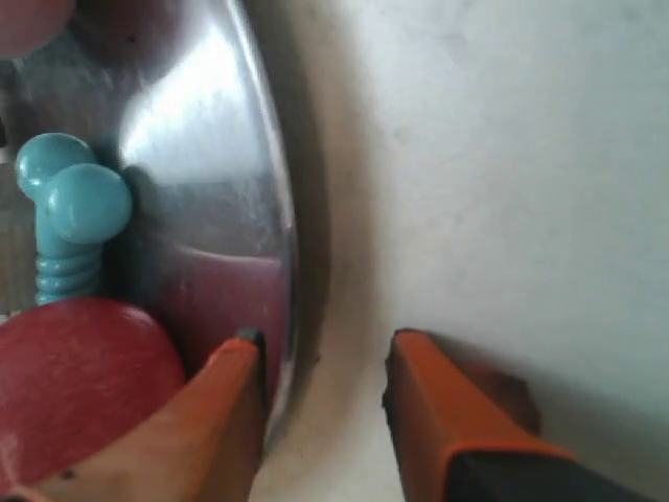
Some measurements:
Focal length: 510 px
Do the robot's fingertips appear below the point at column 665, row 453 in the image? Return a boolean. false
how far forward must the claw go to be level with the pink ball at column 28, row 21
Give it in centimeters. 10.5 centimeters
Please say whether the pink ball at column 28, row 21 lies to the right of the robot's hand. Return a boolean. false
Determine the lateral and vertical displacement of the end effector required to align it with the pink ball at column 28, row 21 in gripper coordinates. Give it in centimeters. left by 11.0 centimeters; up by 7.7 centimeters
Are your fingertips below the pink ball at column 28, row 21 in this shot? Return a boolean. true
